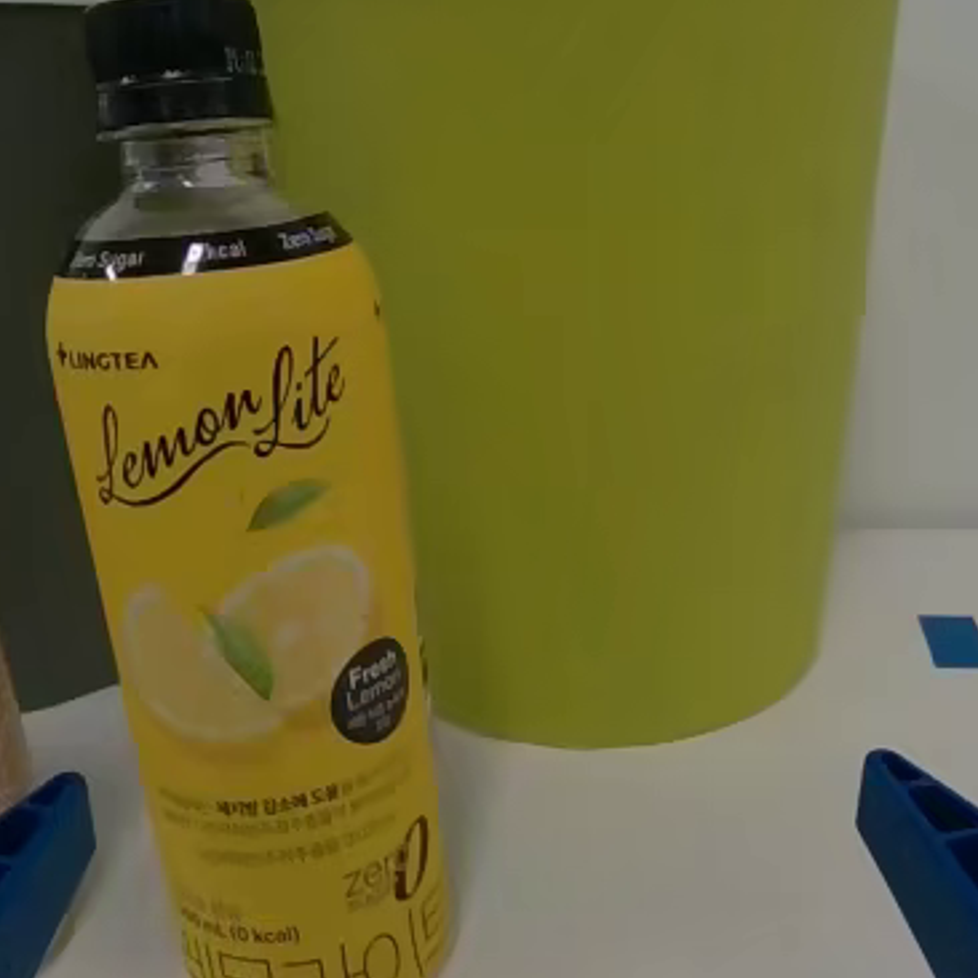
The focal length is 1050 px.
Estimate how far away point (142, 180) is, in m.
0.182
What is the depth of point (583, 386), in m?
0.273
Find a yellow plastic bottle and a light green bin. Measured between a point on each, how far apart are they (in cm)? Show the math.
Yellow plastic bottle: pixel (225, 394), depth: about 17.6 cm
Light green bin: pixel (615, 223), depth: about 25.4 cm
Gap across the image: about 9.0 cm
Depth gap = 25.4 - 17.6 = 7.8 cm
Distance = sqrt(gap across the image^2 + depth gap^2) = sqrt(9.0^2 + 7.8^2) = 11.9 cm
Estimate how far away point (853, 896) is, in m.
0.251
